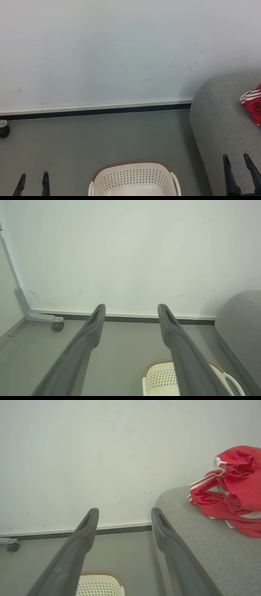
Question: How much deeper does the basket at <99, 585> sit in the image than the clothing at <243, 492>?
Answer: Looks like 9.1 inches.

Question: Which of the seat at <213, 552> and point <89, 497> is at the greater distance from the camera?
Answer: Point <89, 497> sits farther back.

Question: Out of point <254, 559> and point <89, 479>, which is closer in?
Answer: Going with point <254, 559>.

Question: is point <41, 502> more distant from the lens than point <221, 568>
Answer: Yes.

